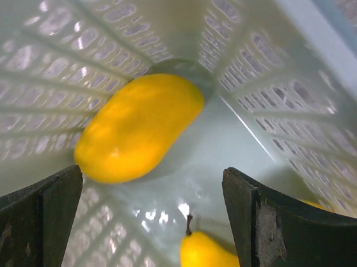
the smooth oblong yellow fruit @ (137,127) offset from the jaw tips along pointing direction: 1.9 inches
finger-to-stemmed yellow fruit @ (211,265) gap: 4.5 inches
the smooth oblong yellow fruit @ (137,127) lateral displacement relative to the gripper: Left by 0.6 inches
